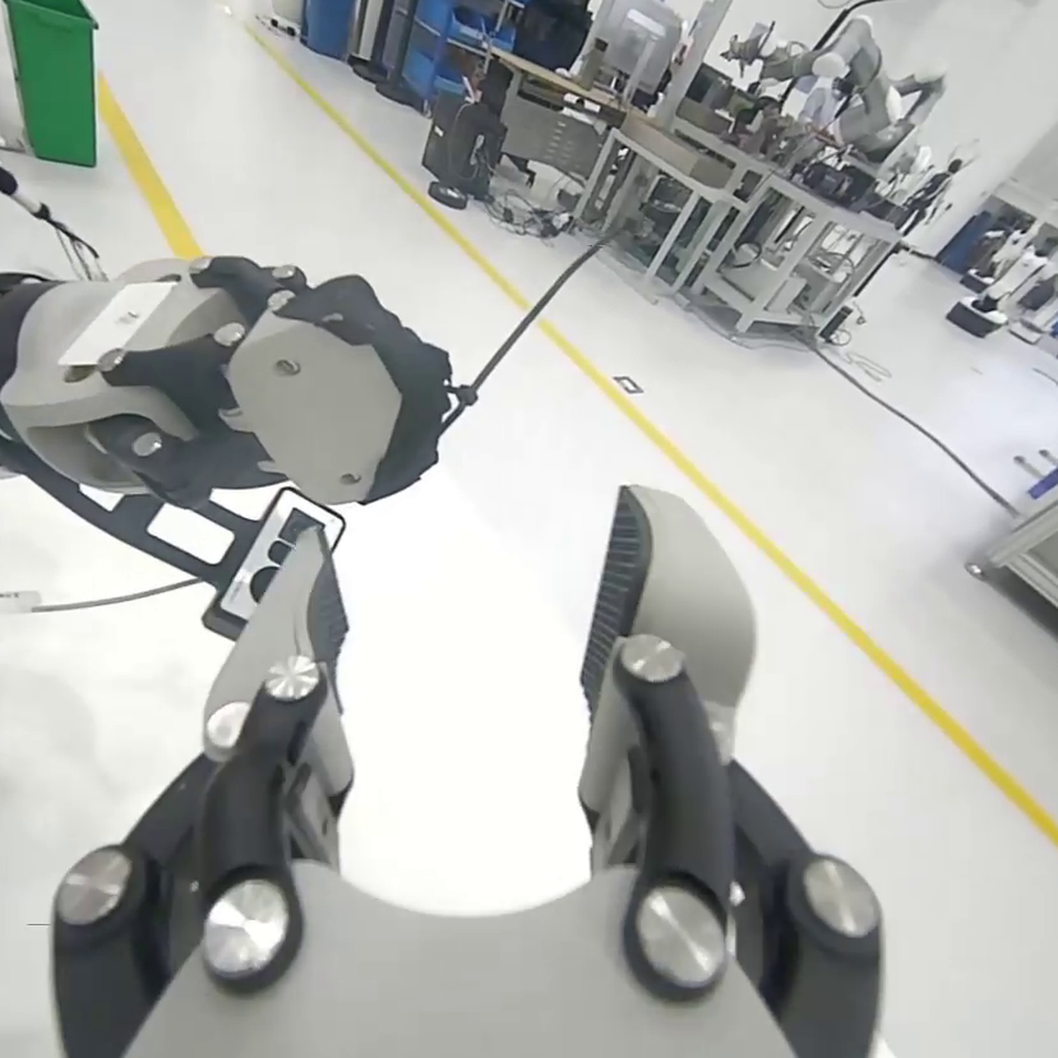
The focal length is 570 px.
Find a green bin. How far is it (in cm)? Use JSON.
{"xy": [51, 65], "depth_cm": 191.9}
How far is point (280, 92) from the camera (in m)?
3.713
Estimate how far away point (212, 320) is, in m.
0.171
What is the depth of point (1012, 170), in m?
5.206
